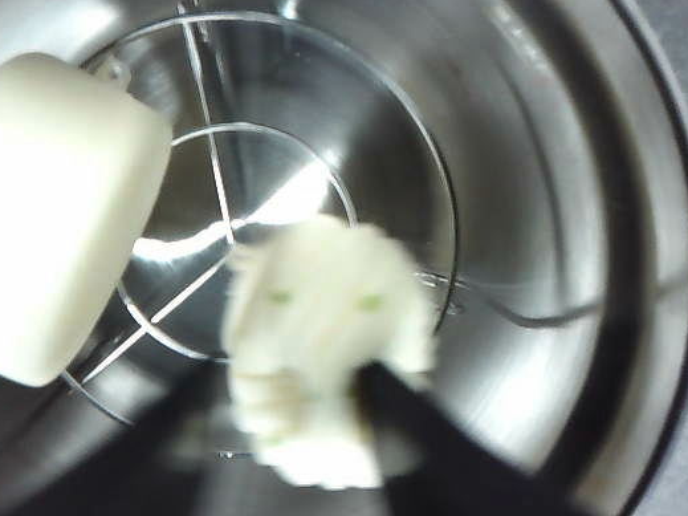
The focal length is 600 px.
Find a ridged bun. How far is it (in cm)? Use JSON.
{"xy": [325, 350], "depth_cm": 10.9}
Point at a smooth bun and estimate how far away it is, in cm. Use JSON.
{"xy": [20, 216], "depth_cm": 9.9}
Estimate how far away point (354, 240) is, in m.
0.119
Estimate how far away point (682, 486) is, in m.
0.255
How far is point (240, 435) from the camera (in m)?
0.162
